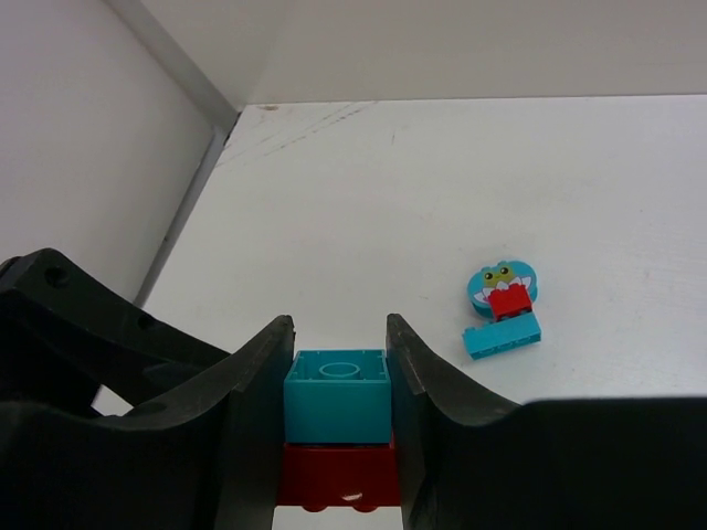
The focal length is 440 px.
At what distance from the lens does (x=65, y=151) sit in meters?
0.580

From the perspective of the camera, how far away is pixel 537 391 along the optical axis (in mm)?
382

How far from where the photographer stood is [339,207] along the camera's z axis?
55.4 cm

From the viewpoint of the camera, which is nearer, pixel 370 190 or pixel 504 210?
pixel 504 210

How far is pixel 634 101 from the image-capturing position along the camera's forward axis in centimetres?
46.1

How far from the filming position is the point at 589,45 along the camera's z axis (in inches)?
16.75

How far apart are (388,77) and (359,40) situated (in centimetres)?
6.3

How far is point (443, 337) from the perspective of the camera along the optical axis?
434 millimetres

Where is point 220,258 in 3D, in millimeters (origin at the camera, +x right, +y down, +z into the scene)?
(-185, -13, 597)

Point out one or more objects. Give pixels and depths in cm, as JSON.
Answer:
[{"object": "teal brick", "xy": [337, 399], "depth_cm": 11.6}, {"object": "red brick", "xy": [337, 474], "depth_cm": 11.2}]

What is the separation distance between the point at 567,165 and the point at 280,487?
0.456 m

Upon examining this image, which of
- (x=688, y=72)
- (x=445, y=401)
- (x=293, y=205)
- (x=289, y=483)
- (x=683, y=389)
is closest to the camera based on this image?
(x=445, y=401)

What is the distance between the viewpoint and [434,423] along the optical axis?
0.208 feet

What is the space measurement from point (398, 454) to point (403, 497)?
0.011 meters

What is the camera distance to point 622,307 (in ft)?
1.260

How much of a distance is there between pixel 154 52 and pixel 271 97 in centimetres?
19.5

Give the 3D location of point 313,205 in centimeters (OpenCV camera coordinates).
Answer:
(-5.6, -8.2, 57.3)

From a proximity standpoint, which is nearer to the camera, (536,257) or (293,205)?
(536,257)
